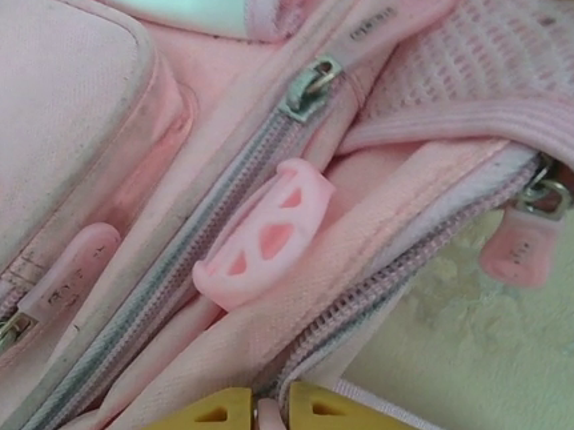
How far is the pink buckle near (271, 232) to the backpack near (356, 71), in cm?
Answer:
4.2
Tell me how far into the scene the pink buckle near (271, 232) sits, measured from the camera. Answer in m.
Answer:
0.096
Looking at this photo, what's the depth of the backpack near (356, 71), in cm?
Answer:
11.1
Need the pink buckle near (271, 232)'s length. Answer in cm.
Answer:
3.1
